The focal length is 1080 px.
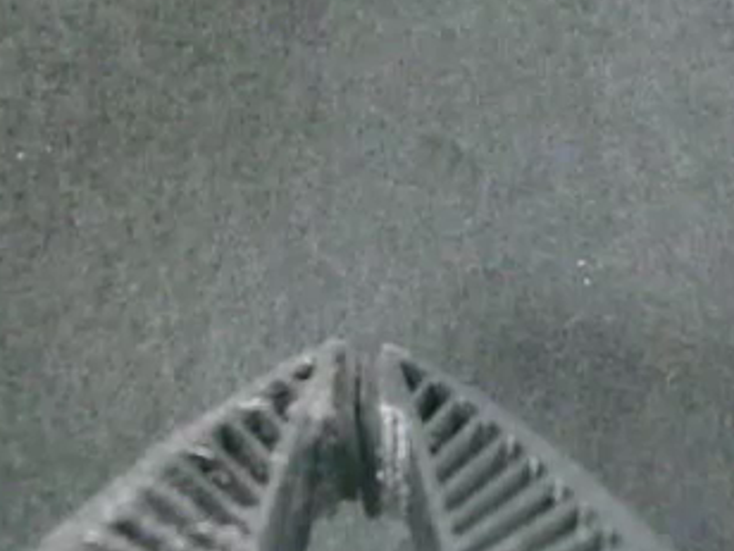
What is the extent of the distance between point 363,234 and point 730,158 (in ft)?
0.21

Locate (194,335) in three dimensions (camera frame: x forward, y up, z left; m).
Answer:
(0.167, -0.009, 0.026)

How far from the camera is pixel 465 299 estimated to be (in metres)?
0.17

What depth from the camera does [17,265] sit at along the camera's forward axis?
0.555 ft

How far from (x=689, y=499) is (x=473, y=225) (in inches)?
2.11

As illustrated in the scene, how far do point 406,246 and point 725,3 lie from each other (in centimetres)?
7.2

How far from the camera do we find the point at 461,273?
171mm

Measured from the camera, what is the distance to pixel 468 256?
17.2 cm

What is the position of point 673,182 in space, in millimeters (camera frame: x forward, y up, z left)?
(176, 15, -51)

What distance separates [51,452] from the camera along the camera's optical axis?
0.16 meters

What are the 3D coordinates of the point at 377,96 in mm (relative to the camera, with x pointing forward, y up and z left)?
(178, 30, -2)

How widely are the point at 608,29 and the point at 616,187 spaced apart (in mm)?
29

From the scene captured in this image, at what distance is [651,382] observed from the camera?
16.8 cm

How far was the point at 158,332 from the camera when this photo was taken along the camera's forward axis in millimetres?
167

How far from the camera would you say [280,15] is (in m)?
0.18

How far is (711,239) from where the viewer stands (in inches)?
6.85

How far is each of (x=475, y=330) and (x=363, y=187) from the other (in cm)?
2.9

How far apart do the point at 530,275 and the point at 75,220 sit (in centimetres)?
7.2
